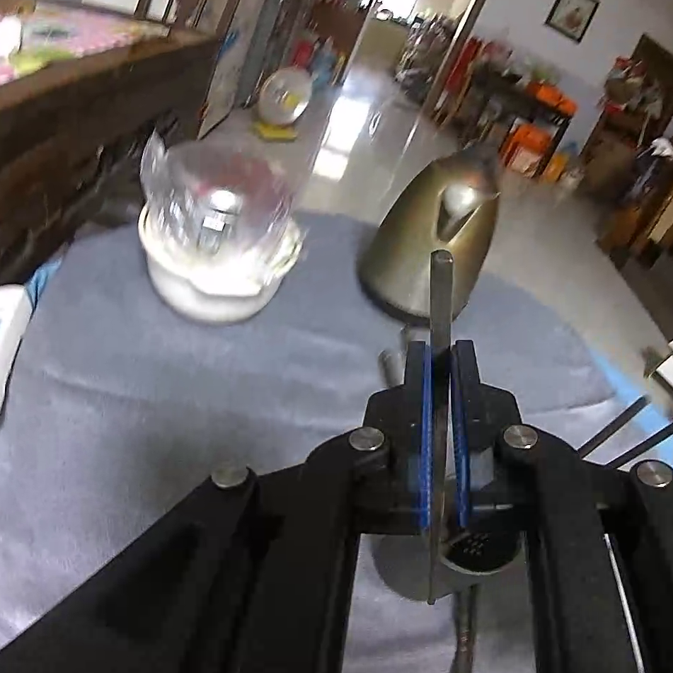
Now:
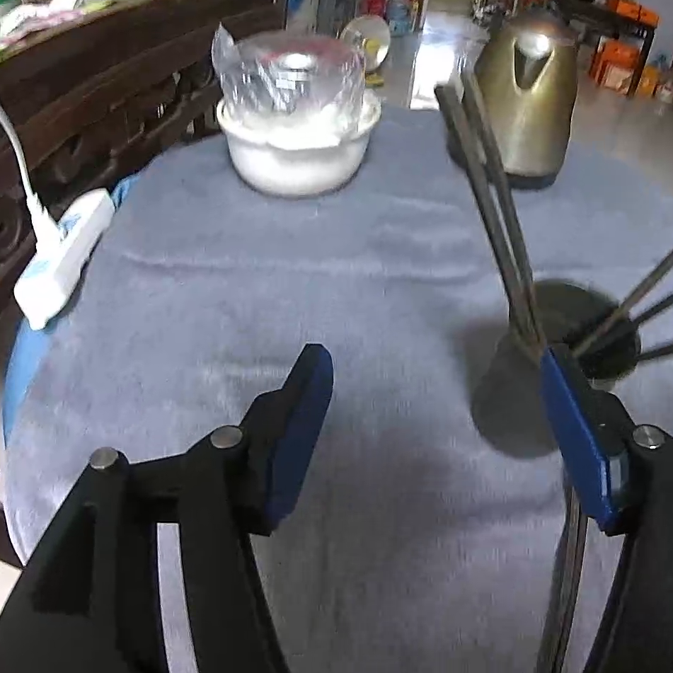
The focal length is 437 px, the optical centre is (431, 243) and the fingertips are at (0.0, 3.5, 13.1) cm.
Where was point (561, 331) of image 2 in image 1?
[445, 511]
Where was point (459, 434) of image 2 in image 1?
[365, 580]
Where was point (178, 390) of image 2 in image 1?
[112, 528]
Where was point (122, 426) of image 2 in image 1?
[66, 558]
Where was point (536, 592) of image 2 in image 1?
out of view
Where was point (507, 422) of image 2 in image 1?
[403, 574]
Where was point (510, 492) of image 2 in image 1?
[411, 627]
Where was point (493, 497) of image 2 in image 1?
[396, 632]
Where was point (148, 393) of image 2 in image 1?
[83, 527]
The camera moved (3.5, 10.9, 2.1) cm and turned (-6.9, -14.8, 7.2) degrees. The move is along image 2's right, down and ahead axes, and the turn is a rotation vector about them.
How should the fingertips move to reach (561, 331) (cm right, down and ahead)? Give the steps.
Match in image 1: (445, 511)
Lens distortion: too large to triangulate
Depth by eye ≈ 28.1 cm
Right of the camera ≈ 8.7 cm
Down from the camera ≈ 5.9 cm
Offset = (right, down, depth) − fingertips = (8.7, 5.9, 28.1) − (0.0, 3.5, 13.1) = (8.7, 2.4, 15.0) cm
Between the fingers? no
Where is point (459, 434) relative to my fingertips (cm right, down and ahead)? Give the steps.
Match in image 1: (365, 580)
Lens distortion: too large to triangulate
Depth by eye ≈ 29.5 cm
Right of the camera ≈ 2.0 cm
Down from the camera ≈ 13.8 cm
Offset = (right, down, depth) − fingertips = (2.0, 13.8, 29.5) − (0.0, 3.5, 13.1) = (2.0, 10.3, 16.4) cm
Between the fingers? no
